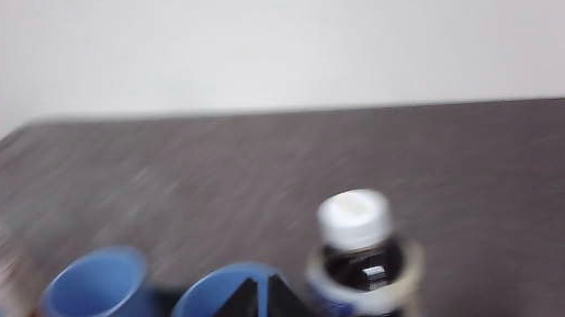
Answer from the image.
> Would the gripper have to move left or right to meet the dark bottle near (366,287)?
Right
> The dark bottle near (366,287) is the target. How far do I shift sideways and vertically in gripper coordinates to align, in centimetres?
5.3 cm to the right; 7.0 cm down
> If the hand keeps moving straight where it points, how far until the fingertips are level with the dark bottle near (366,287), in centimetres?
10.6 cm
